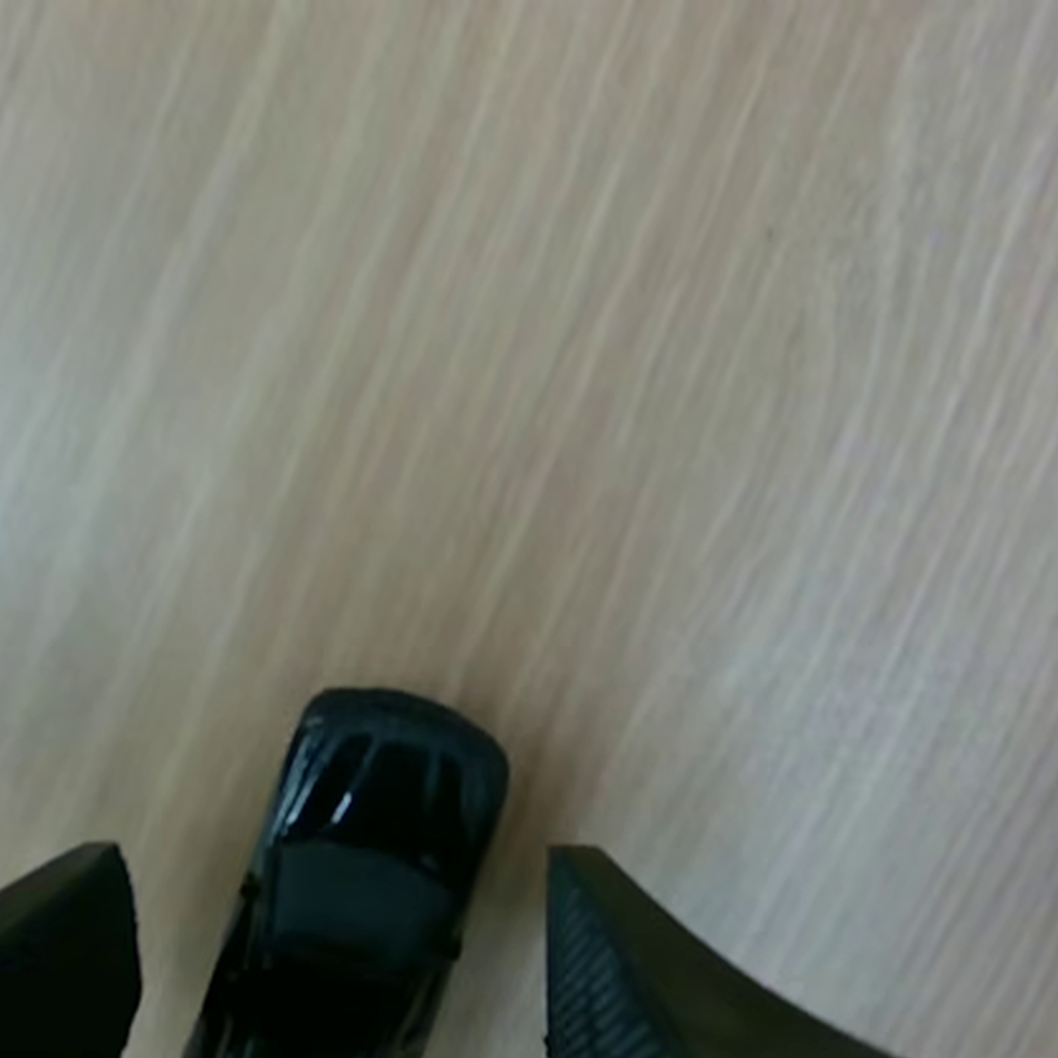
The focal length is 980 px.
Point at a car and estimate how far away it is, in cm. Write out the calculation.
Position in the image: (339, 948)
Endpoints: (230, 925), (440, 997)
Size in the image = sqrt((440 - 230)^2 + (997 - 925)^2) = 222 px
True size: about 2.7 cm
Depth = focal length * true size / size in the image = 980 * 2.7 / 222 = 11.9 cm
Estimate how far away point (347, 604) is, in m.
0.130
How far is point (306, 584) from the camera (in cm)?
12.9
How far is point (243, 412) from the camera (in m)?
0.128
